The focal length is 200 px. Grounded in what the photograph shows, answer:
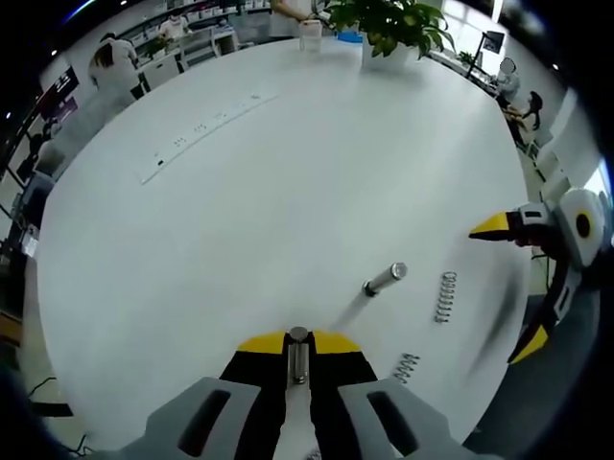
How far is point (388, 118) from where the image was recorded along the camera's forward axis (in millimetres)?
292

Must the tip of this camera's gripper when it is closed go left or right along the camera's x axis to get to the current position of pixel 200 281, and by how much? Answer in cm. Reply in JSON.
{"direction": "left", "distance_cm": 10.1}

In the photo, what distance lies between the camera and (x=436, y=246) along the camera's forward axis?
0.19 meters

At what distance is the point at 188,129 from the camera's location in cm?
28.6

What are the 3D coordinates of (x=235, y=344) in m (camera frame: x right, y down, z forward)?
(-0.058, 0.092, 0.152)

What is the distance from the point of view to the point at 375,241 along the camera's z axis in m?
0.19

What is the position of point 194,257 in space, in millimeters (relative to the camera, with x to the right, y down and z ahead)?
(-110, 19, 186)

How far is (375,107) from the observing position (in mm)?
308

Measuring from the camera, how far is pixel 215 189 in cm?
22.2

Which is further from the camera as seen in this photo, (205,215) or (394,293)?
(205,215)

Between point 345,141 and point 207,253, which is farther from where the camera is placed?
point 345,141

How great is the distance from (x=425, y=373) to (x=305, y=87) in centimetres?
50.4

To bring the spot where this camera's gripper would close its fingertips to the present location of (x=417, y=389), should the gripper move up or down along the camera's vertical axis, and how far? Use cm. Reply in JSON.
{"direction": "down", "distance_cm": 8.4}

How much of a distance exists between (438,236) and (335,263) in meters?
0.13

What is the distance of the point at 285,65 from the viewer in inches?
16.74

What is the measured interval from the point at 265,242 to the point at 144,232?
0.536 ft

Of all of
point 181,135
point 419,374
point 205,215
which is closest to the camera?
point 419,374

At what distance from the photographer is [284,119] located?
282 mm

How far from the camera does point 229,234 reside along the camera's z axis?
197mm

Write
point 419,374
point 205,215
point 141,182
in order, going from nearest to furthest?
point 419,374
point 205,215
point 141,182

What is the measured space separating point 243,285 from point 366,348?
12.4 cm

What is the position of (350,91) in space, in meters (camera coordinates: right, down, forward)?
(0.102, -0.309, 0.337)

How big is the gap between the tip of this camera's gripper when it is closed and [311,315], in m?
0.05

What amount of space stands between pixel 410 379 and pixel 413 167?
259 mm

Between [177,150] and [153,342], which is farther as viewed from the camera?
[177,150]

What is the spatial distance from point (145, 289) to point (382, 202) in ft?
0.93

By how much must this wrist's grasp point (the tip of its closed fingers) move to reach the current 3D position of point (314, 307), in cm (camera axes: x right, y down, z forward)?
(0.7, 0.0, 5.1)
